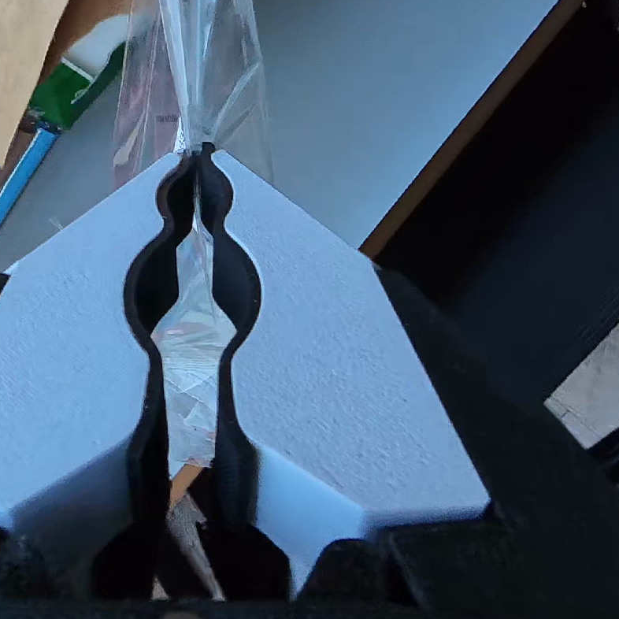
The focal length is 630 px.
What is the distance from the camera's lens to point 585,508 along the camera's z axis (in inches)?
2.90

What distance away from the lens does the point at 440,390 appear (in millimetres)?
83

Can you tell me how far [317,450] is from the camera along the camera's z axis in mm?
74

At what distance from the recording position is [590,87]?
1.958ft

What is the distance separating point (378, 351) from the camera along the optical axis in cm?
8.7

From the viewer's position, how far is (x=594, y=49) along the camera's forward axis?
665 mm
